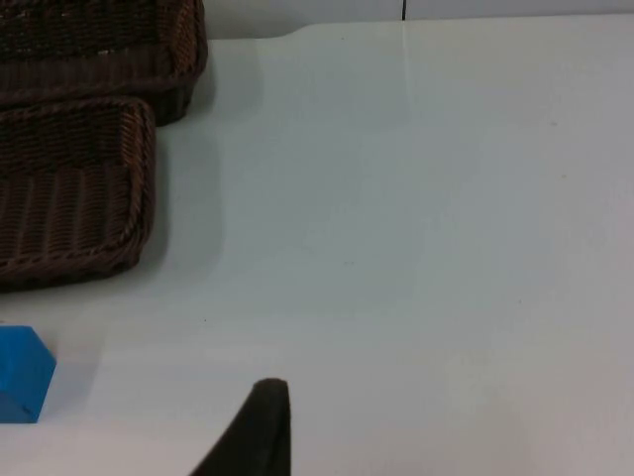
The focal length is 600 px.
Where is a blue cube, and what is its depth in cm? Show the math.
Pixel: (27, 364)
Opposite edges: (27, 327), (27, 422)
Span in the image = 422 − 327 = 95 px
True span ≈ 6.6 cm
Distance from the camera = focal length × true span ÷ span in the image = 600 × 6.6 ÷ 95 = 41.7 cm
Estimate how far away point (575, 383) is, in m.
0.416
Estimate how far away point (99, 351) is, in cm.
45.1
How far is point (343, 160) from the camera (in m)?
0.574
